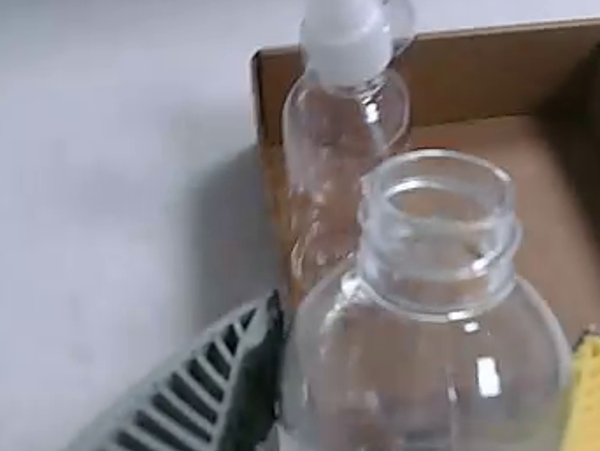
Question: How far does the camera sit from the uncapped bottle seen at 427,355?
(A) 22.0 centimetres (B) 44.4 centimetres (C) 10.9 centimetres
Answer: C

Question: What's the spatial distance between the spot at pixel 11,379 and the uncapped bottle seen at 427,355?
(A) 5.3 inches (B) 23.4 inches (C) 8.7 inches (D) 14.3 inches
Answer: C

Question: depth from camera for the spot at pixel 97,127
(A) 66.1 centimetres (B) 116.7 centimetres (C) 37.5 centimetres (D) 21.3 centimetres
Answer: C

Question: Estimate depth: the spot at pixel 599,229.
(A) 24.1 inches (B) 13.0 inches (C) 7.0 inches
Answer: B

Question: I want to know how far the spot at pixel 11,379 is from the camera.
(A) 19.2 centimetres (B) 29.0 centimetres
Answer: B

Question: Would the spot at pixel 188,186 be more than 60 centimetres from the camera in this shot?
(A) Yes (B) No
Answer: B

